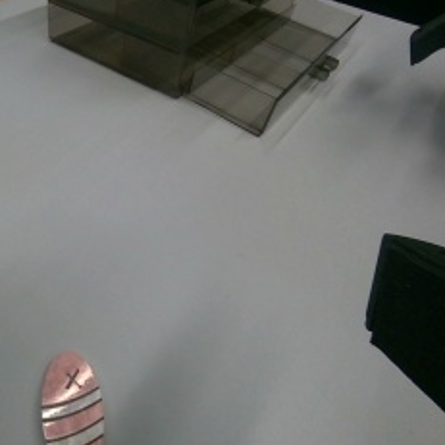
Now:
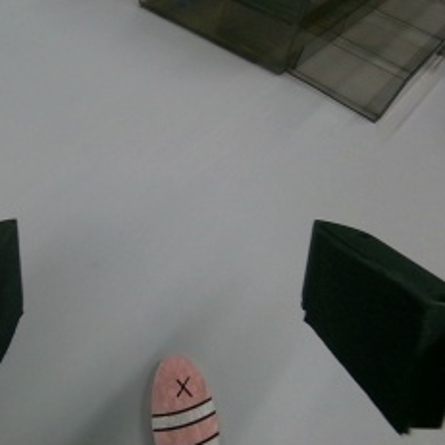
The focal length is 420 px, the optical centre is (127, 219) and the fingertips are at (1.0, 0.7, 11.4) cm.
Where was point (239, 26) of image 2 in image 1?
[138, 57]
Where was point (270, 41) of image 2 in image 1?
[165, 69]
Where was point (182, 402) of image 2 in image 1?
[71, 392]
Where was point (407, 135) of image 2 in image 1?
[286, 147]
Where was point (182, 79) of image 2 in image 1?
[88, 106]
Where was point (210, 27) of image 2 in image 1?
[114, 59]
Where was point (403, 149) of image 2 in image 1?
[283, 159]
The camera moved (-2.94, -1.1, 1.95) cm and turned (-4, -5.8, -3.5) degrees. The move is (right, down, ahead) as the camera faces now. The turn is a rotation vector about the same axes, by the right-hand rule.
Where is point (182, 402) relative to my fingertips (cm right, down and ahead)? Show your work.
Match in image 1: (71, 392)
Lens distortion: small
Corrected for the turn = (71, 392) rotated by (4, 5.8, 3.5) degrees = (106, 355)
Disparity in x = 106 − 182 = -76 px
Pixels from centre = 106 − 127 = -21 px
Depth = (focal length × move right − pixels from centre × move ahead) / disparity = (420 × (-2.94) − (-21) × 1.95) / (-76) = (-1234.8 − (-40.95)) / (-76) = -1193.85 / (-76) = 15.7 cm
Right of the camera = (x − centre x) × depth / focal length = (182 − 127) × 15.7 / 420 = 2.1 cm
Down from the camera = (y − centre y) × depth / focal length = (402 − 219) × 15.7 / 420 = 6.8 cm
Offset = (right, down, depth) − fingertips = (2.1, 6.8, 15.7) − (1.0, 0.7, 11.4) = (1.1, 6.1, 4.3) cm
Would closing now pinch that exact spot? no
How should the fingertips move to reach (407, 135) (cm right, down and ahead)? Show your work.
Match in image 1: (286, 147)
Lens distortion: small
Corrected for the turn = (286, 147) rotated by (4, 5.8, 3.5) degrees = (345, 124)
Disparity in x = 345 − 407 = -62 px
Pixels from centre = 345 − 127 = 218 px
Depth = (focal length × move right − pixels from centre × move ahead) / disparity = (420 × (-2.94) − 218 × 1.95) / (-62) = (-1234.8 − 425.1) / (-62) = -1659.9 / (-62) = 26.8 cm
Right of the camera ≈ 18.1 cm
Down from the camera ≈ -5.4 cm
Offset = (right, down, depth) − fingertips = (18.1, -5.4, 26.8) − (1.0, 0.7, 11.4) = (17.1, -6.1, 15.4) cm
Would closing now pinch that exact spot? no
